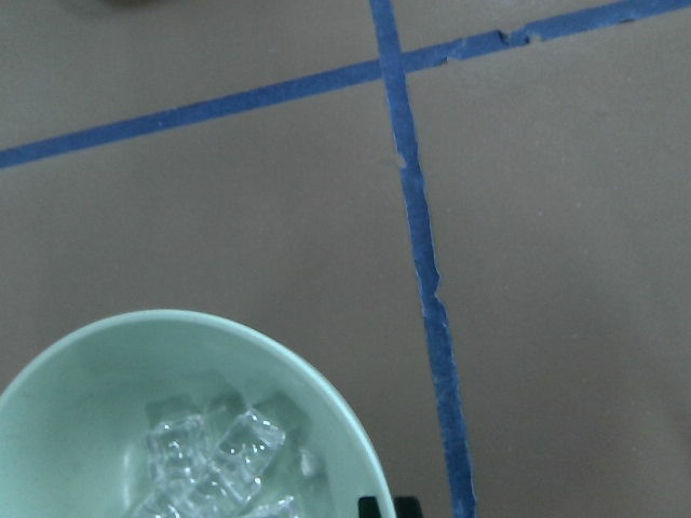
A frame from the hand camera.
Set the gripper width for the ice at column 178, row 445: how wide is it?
0.024 metres.
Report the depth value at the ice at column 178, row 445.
0.195 metres.
